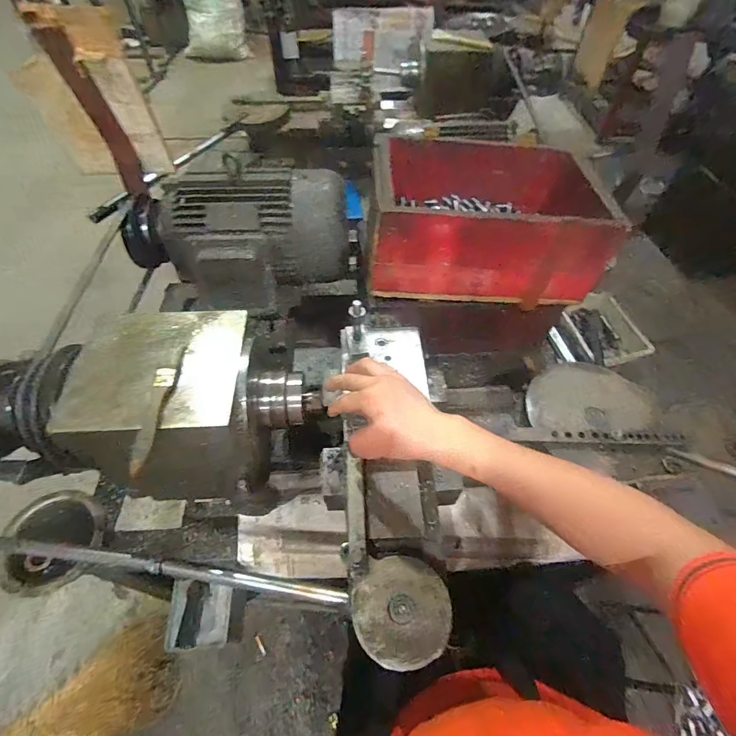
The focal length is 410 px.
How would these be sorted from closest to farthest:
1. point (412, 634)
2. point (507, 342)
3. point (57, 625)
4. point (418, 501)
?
point (412, 634)
point (418, 501)
point (507, 342)
point (57, 625)

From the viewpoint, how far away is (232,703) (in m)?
1.07

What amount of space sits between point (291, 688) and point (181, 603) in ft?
2.31

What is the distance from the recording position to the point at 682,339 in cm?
186.8

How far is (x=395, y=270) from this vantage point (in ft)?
2.00

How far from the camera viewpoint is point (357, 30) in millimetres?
2305

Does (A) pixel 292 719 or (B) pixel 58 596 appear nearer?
(A) pixel 292 719

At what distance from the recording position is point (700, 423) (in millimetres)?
1757

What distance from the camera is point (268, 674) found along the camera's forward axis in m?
1.11

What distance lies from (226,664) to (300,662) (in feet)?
0.67

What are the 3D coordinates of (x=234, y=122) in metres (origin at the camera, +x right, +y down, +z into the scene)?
(-0.379, -0.697, 1.158)

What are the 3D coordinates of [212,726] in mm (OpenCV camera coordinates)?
(-398, 918, 1048)

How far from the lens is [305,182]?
2.205ft

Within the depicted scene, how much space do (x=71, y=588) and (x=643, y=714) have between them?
1469 mm

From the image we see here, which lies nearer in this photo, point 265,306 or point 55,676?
point 265,306

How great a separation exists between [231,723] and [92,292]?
4.132ft

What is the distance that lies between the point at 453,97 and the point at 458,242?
2.752 ft

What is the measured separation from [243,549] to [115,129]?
79.5 centimetres

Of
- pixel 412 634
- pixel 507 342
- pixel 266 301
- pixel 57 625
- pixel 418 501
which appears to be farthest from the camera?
pixel 57 625

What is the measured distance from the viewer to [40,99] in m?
0.71

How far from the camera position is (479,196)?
780 millimetres

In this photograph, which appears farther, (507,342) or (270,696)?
(270,696)

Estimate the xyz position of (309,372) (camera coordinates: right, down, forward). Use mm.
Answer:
(-162, 11, 1123)
